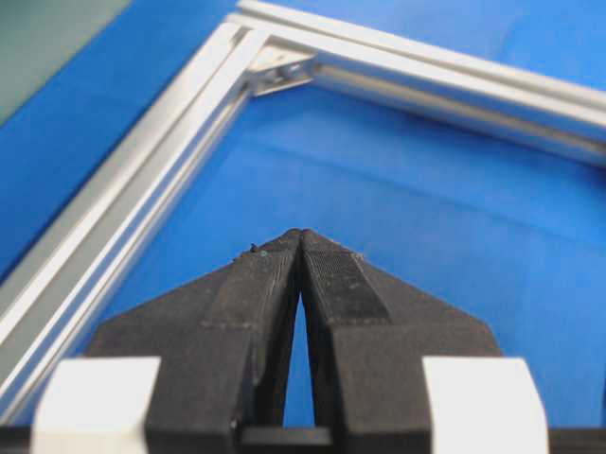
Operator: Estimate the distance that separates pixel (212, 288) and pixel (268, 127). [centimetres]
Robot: It's about 23.8 cm.
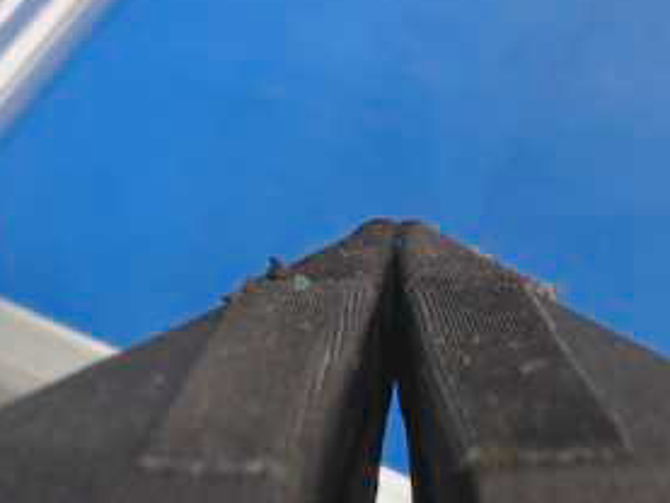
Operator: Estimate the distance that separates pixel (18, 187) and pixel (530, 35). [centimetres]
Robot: It's about 11.4 cm.
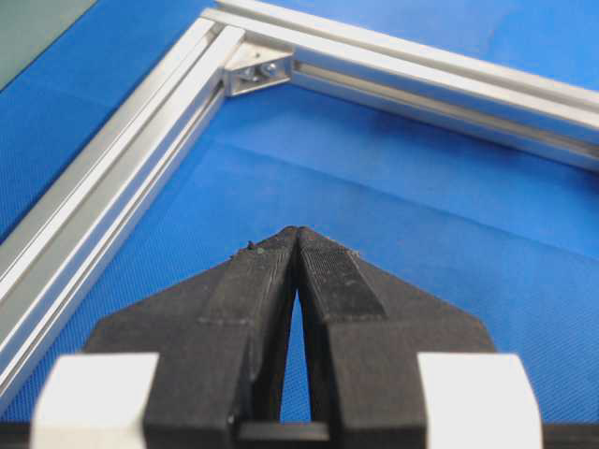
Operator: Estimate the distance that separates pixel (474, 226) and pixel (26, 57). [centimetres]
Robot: It's about 25.6 cm.
